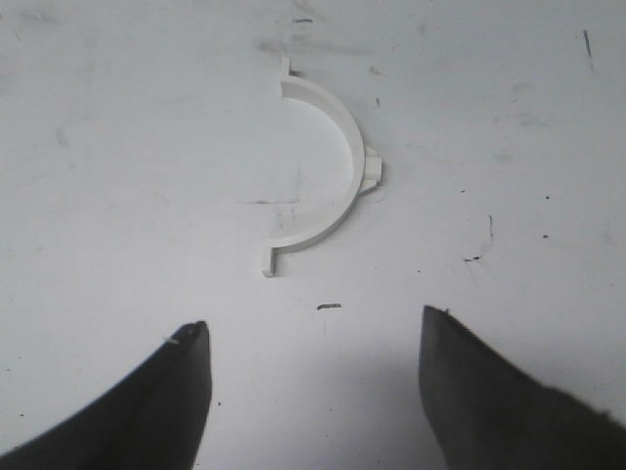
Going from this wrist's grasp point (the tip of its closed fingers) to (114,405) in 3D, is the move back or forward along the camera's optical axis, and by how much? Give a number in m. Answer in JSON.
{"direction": "back", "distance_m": 0.038}

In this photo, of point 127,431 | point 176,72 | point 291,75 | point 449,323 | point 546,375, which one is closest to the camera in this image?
point 127,431

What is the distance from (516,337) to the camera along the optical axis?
11.84 inches

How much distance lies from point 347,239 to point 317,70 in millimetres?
128

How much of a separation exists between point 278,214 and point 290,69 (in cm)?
10.9

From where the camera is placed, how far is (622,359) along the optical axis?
0.972 ft

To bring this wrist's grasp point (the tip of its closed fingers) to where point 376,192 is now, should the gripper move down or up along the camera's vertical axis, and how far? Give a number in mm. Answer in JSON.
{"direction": "up", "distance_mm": 53}

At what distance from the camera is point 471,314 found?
0.305 metres

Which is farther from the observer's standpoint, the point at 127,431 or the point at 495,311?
the point at 495,311

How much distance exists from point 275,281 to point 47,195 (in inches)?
6.53

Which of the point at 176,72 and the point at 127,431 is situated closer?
the point at 127,431

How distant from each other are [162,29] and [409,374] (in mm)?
300

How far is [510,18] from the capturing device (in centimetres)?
36.2

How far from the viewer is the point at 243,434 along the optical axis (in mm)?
288

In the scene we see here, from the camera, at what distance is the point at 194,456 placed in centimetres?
10.0

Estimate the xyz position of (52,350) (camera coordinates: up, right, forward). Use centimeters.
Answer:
(-7.8, -16.0, 30.1)

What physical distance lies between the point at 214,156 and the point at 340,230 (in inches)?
4.02

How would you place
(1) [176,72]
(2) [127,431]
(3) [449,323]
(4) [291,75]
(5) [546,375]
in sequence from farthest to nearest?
(1) [176,72], (4) [291,75], (5) [546,375], (3) [449,323], (2) [127,431]

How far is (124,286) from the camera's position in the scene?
312 millimetres

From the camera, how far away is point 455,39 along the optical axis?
35.8 cm

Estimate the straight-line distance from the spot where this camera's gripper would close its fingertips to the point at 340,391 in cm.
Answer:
19.1

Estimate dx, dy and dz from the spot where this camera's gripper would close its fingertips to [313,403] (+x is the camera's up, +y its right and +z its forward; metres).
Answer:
(-0.077, -0.001, 0.175)

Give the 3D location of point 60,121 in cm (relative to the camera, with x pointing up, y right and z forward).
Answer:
(7.2, -17.6, 34.3)

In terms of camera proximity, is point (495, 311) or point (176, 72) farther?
point (176, 72)

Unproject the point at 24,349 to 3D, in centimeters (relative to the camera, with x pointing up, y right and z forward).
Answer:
(-7.8, -17.7, 30.2)

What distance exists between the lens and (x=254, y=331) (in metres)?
0.304

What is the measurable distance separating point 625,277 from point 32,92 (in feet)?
1.386
